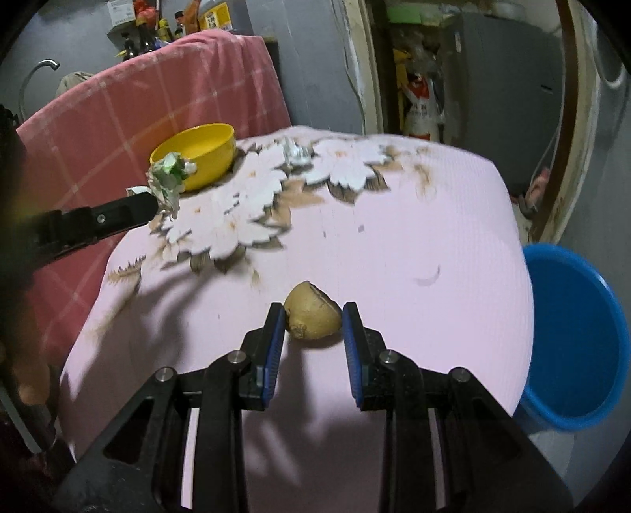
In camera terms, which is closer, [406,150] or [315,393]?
[315,393]

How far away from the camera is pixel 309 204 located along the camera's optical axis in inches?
9.27

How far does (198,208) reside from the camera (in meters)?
0.282

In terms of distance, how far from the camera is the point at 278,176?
0.915 feet

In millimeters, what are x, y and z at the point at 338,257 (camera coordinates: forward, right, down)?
(174, 20, 5)

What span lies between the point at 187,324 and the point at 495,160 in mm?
1199

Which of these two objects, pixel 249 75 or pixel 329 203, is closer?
pixel 329 203

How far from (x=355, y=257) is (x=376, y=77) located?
0.626 metres

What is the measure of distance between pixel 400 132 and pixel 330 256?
1522mm

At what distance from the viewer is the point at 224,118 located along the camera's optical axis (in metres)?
0.418

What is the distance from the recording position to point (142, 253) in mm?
230

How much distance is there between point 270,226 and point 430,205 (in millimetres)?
146

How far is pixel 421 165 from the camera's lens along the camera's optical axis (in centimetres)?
21.8

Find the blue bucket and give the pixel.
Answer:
[575,347]

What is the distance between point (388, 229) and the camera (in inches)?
7.05

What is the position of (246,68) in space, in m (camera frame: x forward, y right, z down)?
(0.411, -0.143, -0.403)

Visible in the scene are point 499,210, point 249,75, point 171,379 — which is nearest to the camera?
point 171,379

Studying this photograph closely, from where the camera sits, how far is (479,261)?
0.454 feet
